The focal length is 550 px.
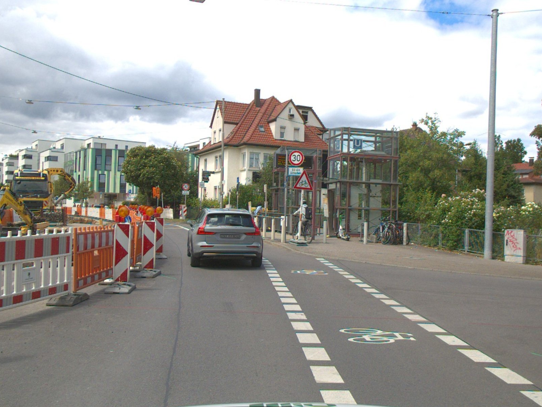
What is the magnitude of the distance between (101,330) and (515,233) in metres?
16.1

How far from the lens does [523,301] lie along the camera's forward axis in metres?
10.2

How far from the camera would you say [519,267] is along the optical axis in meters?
16.8

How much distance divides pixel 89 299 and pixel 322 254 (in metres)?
10.7

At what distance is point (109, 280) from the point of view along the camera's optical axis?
34.2ft

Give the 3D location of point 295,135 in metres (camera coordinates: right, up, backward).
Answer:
(2.57, 6.77, -57.30)

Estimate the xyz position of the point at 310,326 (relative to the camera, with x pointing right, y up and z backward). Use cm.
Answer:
(51, -152, -712)

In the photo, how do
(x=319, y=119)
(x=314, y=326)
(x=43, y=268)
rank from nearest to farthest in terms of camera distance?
(x=314, y=326) < (x=43, y=268) < (x=319, y=119)

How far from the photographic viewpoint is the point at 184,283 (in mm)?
11132

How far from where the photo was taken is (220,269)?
13.5m

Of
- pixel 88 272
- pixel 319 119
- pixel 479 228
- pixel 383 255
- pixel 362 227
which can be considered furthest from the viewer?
pixel 319 119

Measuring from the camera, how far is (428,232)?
24257mm

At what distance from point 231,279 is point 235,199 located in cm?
3328

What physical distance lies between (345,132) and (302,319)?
18979 mm

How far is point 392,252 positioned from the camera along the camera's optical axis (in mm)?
19686

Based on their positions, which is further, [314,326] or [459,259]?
[459,259]

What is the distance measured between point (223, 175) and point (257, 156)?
4.23 m

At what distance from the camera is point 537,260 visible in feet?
61.2

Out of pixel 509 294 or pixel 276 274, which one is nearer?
pixel 509 294

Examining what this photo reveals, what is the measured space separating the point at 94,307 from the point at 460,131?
37078mm

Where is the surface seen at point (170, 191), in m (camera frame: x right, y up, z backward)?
(-10.98, 1.22, -59.70)

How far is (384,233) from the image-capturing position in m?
23.3

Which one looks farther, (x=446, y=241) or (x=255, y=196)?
(x=255, y=196)
